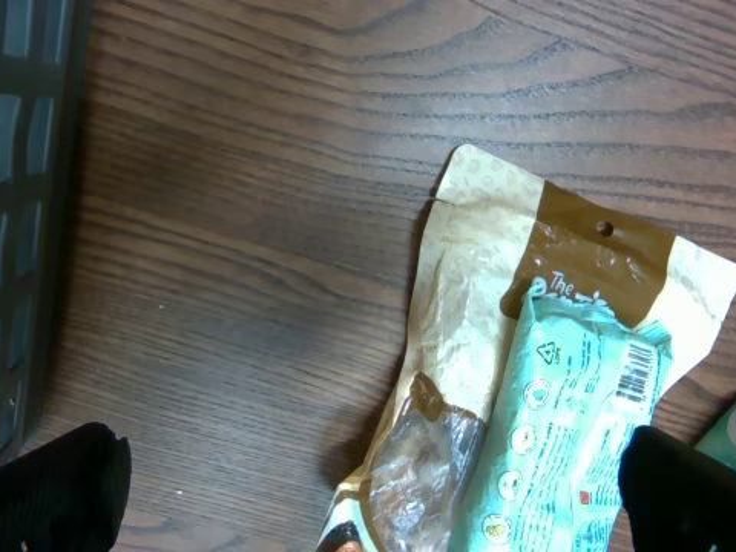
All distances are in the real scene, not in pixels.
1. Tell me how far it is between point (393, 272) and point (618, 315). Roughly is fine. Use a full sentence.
In the real scene, point (393, 272) and point (618, 315) are separated by 104 mm, point to point.
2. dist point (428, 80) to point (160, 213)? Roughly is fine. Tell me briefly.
As the crow flies, point (428, 80) to point (160, 213) is 133 mm.
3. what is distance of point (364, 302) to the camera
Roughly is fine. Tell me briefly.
Point (364, 302) is at a depth of 239 mm.
